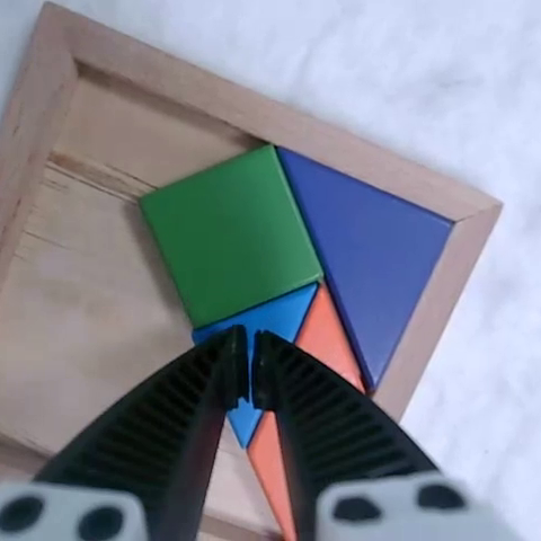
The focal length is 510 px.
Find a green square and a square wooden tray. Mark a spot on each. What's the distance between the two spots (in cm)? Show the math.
Green square: at (228, 225), depth ≈ 12.2 cm
Square wooden tray: at (60, 312), depth ≈ 13.1 cm
Difference in the image plane ≈ 4.9 cm
Depth difference = 13.1 - 12.2 = 0.9 cm
Straight-line distance = √(difference in the image plane² + depth difference²) = √(4.9² + 0.9²) = 5.0 cm
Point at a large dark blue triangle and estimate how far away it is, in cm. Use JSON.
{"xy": [378, 242], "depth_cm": 12.4}
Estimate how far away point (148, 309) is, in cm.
13.2
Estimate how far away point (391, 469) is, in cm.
8.2
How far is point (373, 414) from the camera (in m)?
0.094
